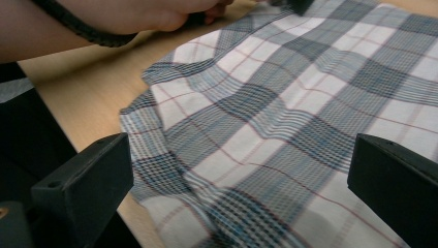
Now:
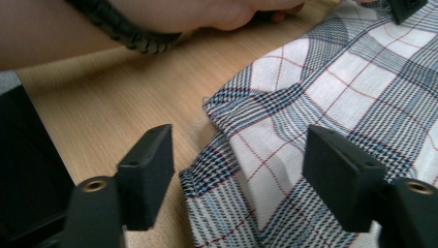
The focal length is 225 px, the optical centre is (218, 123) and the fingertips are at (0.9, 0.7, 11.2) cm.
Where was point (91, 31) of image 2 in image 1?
[63, 30]
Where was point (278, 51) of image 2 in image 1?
[196, 39]
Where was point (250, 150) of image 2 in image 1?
[165, 93]
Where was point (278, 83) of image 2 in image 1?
[194, 58]
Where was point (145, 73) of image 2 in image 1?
[111, 65]
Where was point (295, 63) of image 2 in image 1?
[209, 46]
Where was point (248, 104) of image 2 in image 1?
[169, 71]
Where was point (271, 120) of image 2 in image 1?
[185, 79]
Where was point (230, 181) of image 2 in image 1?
[150, 108]
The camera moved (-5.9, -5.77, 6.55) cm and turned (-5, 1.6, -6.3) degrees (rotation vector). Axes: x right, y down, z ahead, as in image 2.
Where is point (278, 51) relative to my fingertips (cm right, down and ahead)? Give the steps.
In image 1: (196, 39)
Lens distortion: small
Corrected for the turn = (196, 39) rotated by (5, -1.6, 6.3) degrees = (200, 13)
Shift in x = 200 − 278 = -78 px
Pixels from centre = 200 − 218 = -18 px
Depth = (focal length × move right − pixels from centre × move ahead) ÷ shift = (225 × (-5.9) − (-18) × 6.55) ÷ (-78) = (-1327.5 − (-117.9)) ÷ (-78) = -1209.6 ÷ (-78) = 15.5 cm
Right of the camera = (x − centre x) × depth ÷ focal length = (278 − 218) × 15.5 ÷ 225 = 4.1 cm
Down from the camera = (y − centre y) × depth ÷ focal length = (51 − 123) × 15.5 ÷ 225 = -5.0 cm
From the fingertips = (right, down, depth) − fingertips = (4.1, -5.0, 15.5) − (0.9, 0.7, 11.2) = (3.2, -5.7, 4.3) cm
If I closed now, would that point be between the fingertips? no
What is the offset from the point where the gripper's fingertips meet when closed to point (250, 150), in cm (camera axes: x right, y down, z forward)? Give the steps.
In image 1: (165, 93)
Lens distortion: small
Corrected for the turn = (165, 93) rotated by (5, -1.6, 6.3) degrees = (162, 66)
Shift in x = 162 − 250 = -88 px
Pixels from centre = 162 − 218 = -56 px
Depth = (focal length × move right − pixels from centre × move ahead) ÷ shift = (225 × (-5.9) − (-56) × 6.55) ÷ (-88) = (-1327.5 − (-366.8)) ÷ (-88) = -960.7 ÷ (-88) = 10.9 cm
Right of the camera = (x − centre x) × depth ÷ focal length = (250 − 218) × 10.9 ÷ 225 = 1.6 cm
Down from the camera = (y − centre y) × depth ÷ focal length = (150 − 123) × 10.9 ÷ 225 = 1.3 cm
From the fingertips = (right, down, depth) − fingertips = (1.6, 1.3, 10.9) − (0.9, 0.7, 11.2) = (0.7, 0.6, -0.3) cm
If I closed now, would that point be between the fingertips? yes
